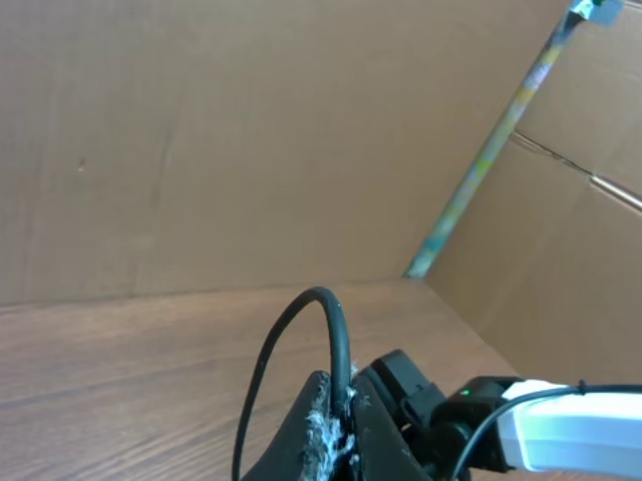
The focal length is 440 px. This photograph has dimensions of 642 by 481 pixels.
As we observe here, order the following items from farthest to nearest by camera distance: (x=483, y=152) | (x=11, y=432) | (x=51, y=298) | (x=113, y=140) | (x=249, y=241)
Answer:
1. (x=483, y=152)
2. (x=249, y=241)
3. (x=51, y=298)
4. (x=113, y=140)
5. (x=11, y=432)

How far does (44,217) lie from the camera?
0.582m

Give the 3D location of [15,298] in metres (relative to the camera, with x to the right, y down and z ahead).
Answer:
(-0.425, 0.081, 0.626)

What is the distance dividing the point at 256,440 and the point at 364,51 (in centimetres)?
59.4

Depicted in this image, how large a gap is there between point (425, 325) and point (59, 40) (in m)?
0.843

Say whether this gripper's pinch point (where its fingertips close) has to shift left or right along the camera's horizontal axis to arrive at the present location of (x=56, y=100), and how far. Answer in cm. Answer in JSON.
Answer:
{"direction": "left", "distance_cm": 30.7}

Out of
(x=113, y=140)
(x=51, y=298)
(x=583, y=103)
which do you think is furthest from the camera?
(x=583, y=103)

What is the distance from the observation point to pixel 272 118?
0.669 m

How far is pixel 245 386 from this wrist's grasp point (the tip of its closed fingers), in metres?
0.603

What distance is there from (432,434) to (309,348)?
42.3 cm

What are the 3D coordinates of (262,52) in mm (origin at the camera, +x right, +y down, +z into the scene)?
(-79, -258, 600)

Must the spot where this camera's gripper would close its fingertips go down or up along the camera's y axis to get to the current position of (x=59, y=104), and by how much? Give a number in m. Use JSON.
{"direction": "up", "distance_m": 0.191}

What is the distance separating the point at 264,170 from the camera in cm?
71.6

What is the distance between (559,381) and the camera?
35.25 inches

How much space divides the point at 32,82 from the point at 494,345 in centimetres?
99.5

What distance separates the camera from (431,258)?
1.162m

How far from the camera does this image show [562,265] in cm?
89.9

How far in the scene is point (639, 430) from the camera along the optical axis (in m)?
0.287

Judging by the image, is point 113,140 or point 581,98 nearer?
point 113,140

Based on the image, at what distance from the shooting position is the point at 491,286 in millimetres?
1027

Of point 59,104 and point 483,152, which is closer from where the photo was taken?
point 59,104

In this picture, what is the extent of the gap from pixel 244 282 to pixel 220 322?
4.51 inches

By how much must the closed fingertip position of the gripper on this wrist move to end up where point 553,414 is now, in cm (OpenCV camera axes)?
(17.5, 10.1, 22.8)

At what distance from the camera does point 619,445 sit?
29.5 cm

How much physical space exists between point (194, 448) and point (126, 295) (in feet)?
0.951

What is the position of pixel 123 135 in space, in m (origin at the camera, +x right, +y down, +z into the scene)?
(-0.254, -0.136, 0.574)

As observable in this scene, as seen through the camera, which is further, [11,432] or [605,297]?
[605,297]
